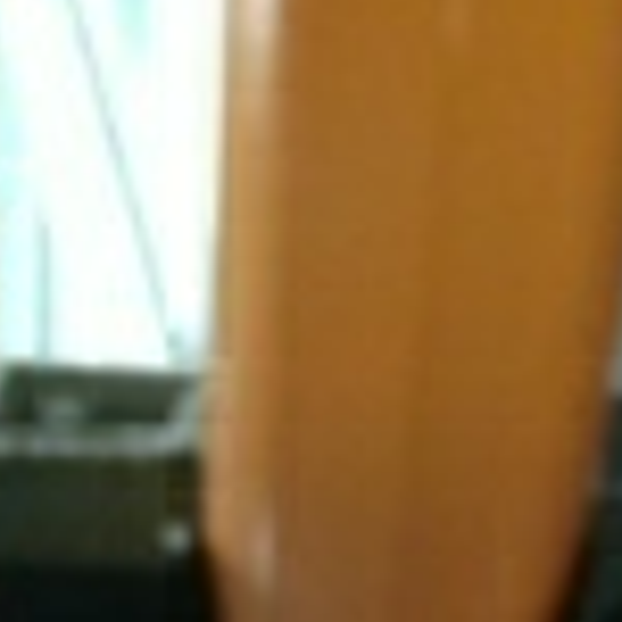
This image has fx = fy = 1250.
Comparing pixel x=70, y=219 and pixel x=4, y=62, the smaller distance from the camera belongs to pixel x=70, y=219.
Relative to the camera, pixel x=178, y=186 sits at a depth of 0.174 m.
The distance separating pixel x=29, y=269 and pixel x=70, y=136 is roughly 0.055 m.
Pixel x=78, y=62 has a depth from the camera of 0.187 m.
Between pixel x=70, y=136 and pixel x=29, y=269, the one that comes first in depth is pixel x=70, y=136.
